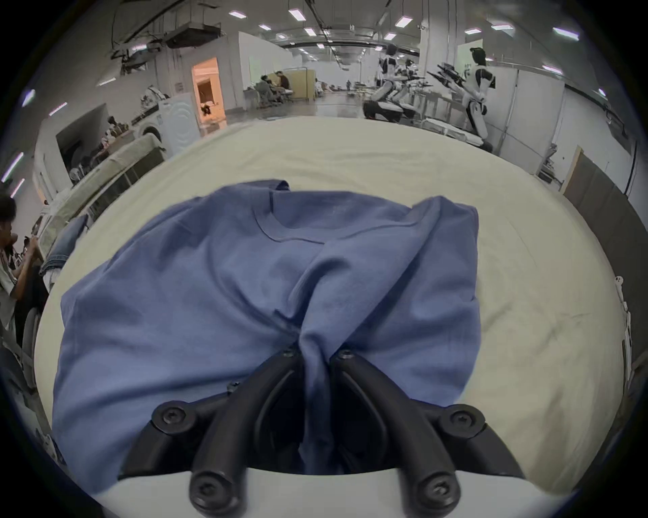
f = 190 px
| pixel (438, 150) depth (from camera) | 15 in. |
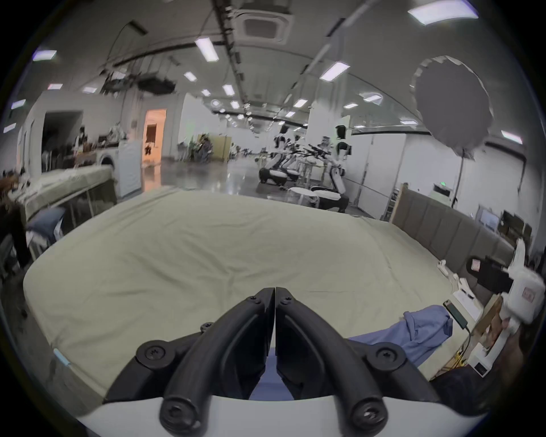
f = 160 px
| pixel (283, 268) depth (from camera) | 18 in. |
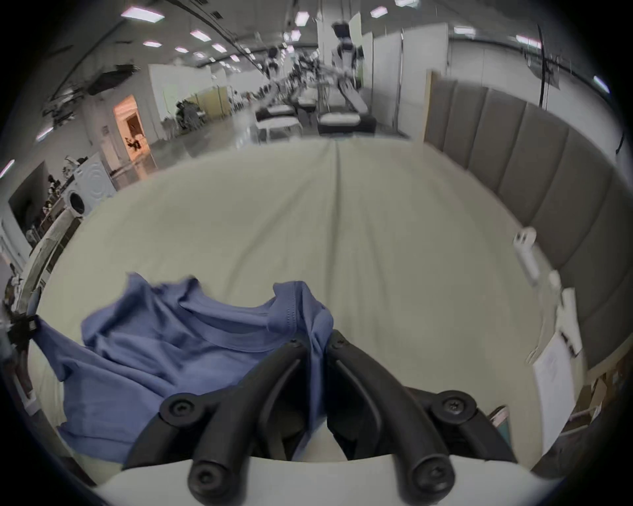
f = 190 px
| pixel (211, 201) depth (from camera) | 15 in. |
